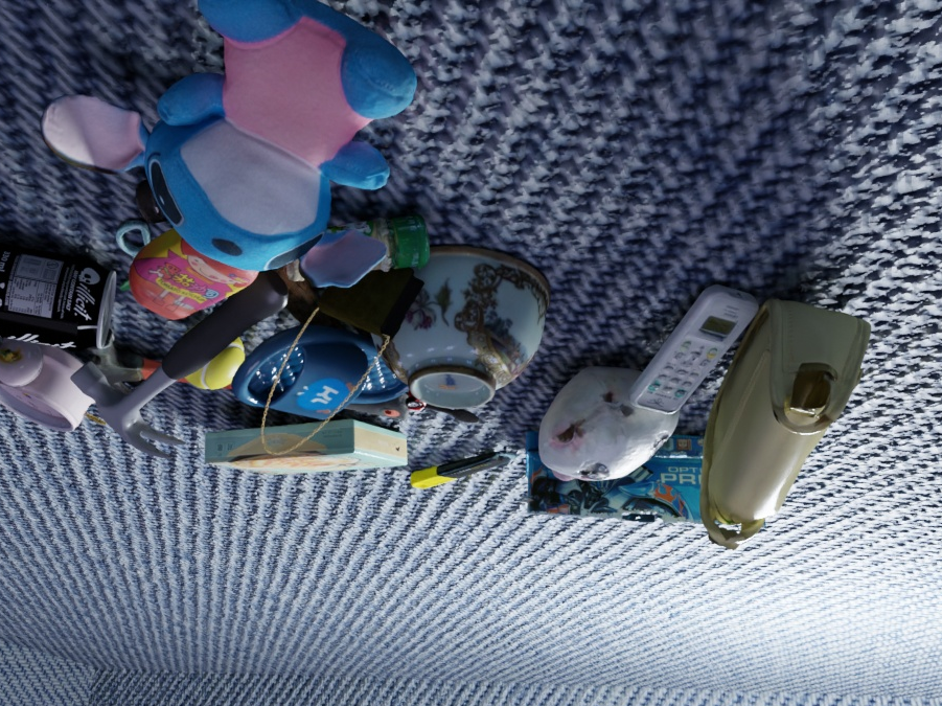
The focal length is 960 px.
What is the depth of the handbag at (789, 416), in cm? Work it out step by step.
Edges: (824, 308), (715, 543)
Real size parallel to the image plane ≈ 21.6 cm
Size in the image = √((824 - 715)² + (543 - 308)²) = 259 px
Depth = focal length × real size / size in the image = 960 × 21.6 / 259 = 80.1 cm
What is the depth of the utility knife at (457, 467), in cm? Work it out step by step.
Edges: (410, 482), (516, 453)
Real size parallel to the image plane ≈ 13.6 cm
Size in the image = √((516 - 410)² + (482 - 453)²) = 110 px
Depth = focal length × real size / size in the image = 960 × 13.6 / 110 = 118.7 cm
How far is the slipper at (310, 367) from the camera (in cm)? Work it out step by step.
Edges: (233, 392), (378, 353)
Real size parallel to the image plane ≈ 13.7 cm
Size in the image = √((378 - 233)² + (392 - 353)²) = 150 px
Depth = focal length × real size / size in the image = 960 × 13.7 / 150 = 87.7 cm
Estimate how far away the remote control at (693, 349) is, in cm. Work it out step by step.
Edges: (738, 290), (649, 409)
Real size parallel to the image plane ≈ 12.6 cm
Size in the image = √((738 - 649)² + (409 - 290)²) = 149 px
Depth = focal length × real size / size in the image = 960 × 12.6 / 149 = 81.2 cm
